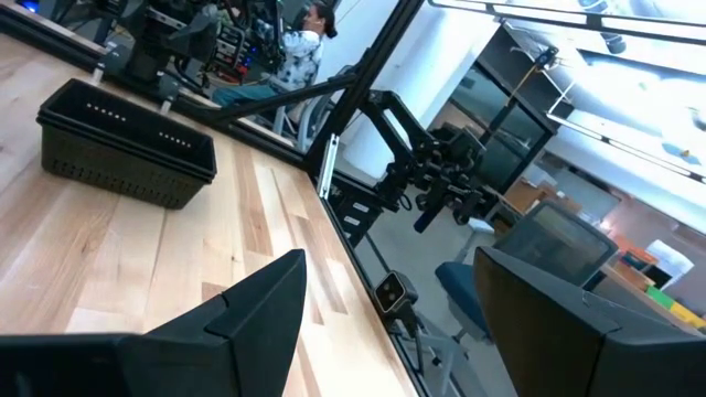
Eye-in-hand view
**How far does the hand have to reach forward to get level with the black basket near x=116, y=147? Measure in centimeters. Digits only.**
23.8

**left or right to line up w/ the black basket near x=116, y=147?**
left

